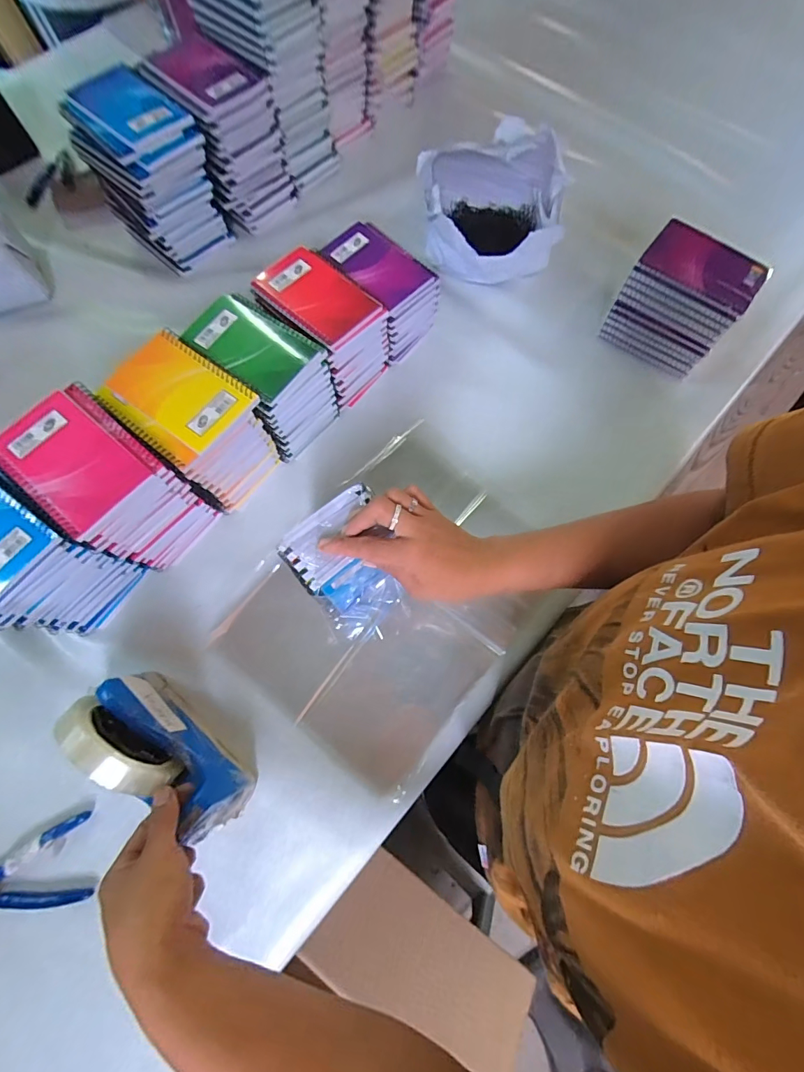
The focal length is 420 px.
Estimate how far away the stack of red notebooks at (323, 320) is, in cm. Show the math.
Edges: (282, 256), (376, 381)
True size ≈ 19.0 cm
Size in pixels = sqrt((376 - 282)^2 + (381 - 256)^2) = 156 px
Distance = focal length * true size / size in pixels = 420 * 19.0 / 156 = 51.2 cm
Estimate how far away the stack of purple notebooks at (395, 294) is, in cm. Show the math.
Edges: (353, 225), (423, 337)
True size ≈ 17.3 cm
Size in pixels = sqrt((423 - 353)^2 + (337 - 225)^2) = 132 px
Distance = focal length * true size / size in pixels = 420 * 17.3 / 132 = 55.0 cm
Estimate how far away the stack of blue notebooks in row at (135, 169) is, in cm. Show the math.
Edges: (98, 74), (207, 252)
True size ≈ 27.2 cm
Size in pixels = sqrt((207 - 98)^2 + (252 - 74)^2) = 209 px
Distance = focal length * true size / size in pixels = 420 * 27.2 / 209 = 54.7 cm
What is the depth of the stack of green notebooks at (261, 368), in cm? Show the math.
Edges: (214, 301), (323, 431)
True size ≈ 19.6 cm
Size in pixels = sqrt((323 - 214)^2 + (431 - 301)^2) = 170 px
Distance = focal length * true size / size in pixels = 420 * 19.6 / 170 = 48.4 cm
